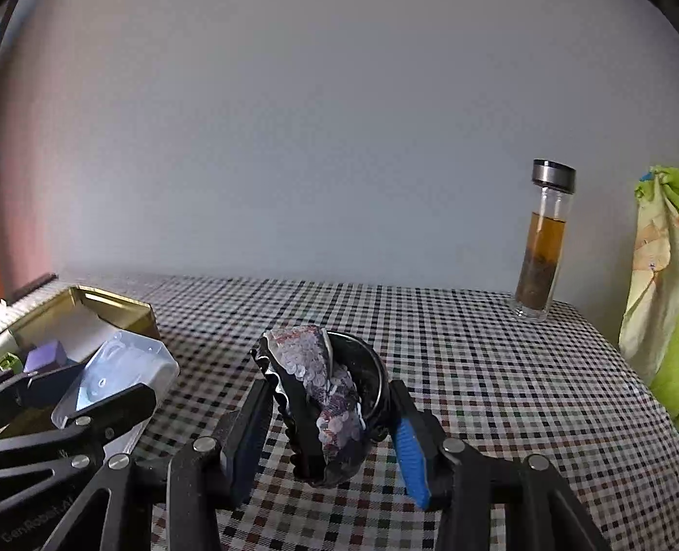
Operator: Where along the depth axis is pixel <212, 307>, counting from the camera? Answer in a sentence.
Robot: The depth of pixel <212, 307> is 352 mm.
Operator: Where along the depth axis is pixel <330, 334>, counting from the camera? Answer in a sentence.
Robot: The depth of pixel <330, 334> is 119 mm.
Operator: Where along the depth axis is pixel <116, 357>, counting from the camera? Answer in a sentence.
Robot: The depth of pixel <116, 357> is 129 mm.
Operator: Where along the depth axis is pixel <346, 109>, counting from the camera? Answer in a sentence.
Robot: The depth of pixel <346, 109> is 356 mm.
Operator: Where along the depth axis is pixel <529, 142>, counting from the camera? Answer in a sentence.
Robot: The depth of pixel <529, 142> is 336 mm.
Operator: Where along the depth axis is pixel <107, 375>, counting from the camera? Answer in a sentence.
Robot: The depth of pixel <107, 375> is 118 mm.
